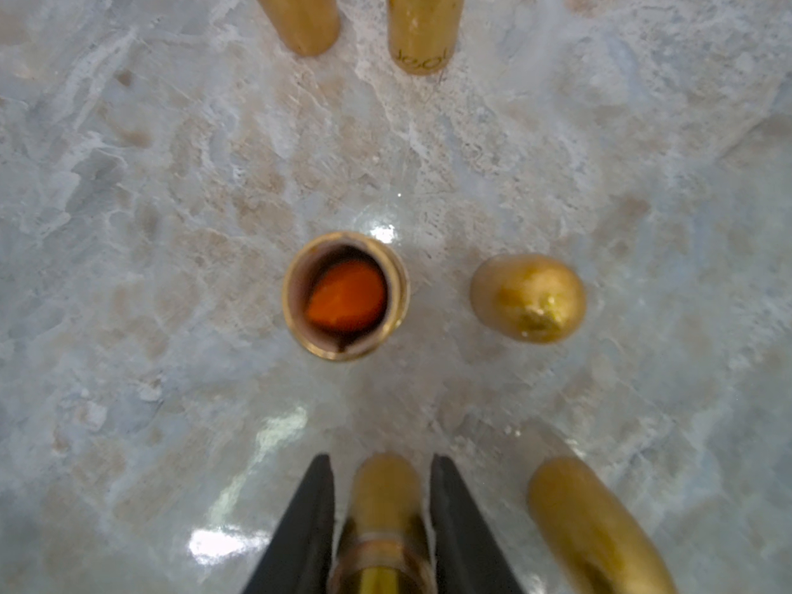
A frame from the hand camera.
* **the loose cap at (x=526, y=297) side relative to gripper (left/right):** right
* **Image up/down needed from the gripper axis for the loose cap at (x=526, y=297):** up
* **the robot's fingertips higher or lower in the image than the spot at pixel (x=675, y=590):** higher
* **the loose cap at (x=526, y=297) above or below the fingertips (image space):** above
